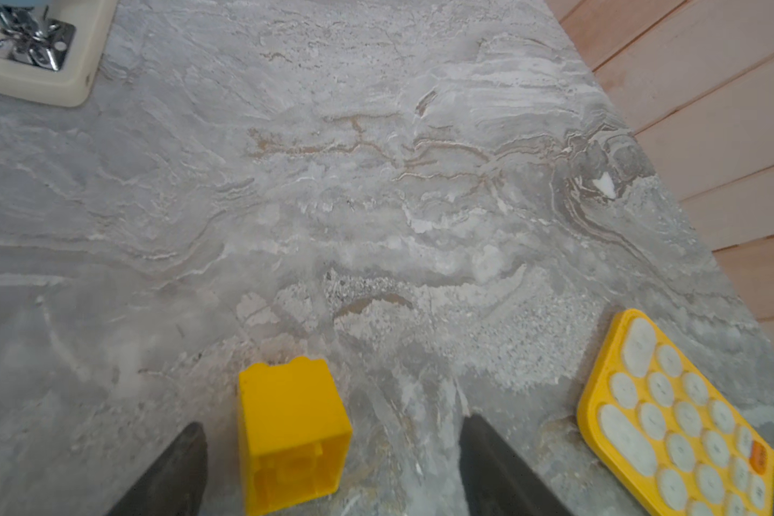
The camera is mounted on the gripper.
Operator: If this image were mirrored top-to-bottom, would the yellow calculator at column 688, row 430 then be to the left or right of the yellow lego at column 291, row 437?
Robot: right
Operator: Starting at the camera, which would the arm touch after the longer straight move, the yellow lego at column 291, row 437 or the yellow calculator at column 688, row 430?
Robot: the yellow calculator
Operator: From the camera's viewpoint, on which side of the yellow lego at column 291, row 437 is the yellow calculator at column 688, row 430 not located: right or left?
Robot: left
